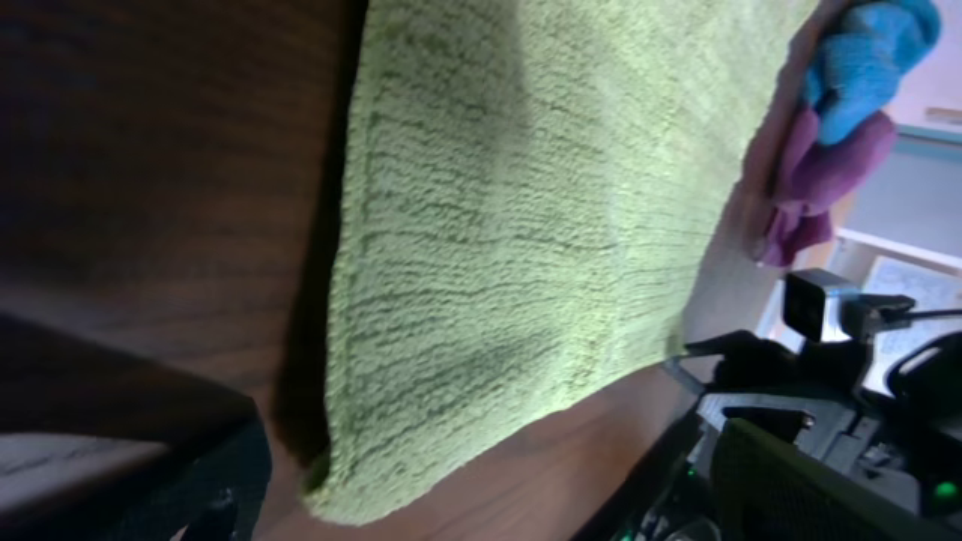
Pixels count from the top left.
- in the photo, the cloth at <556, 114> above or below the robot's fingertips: above
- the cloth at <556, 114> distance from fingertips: 91 millimetres
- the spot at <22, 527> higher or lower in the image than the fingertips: lower
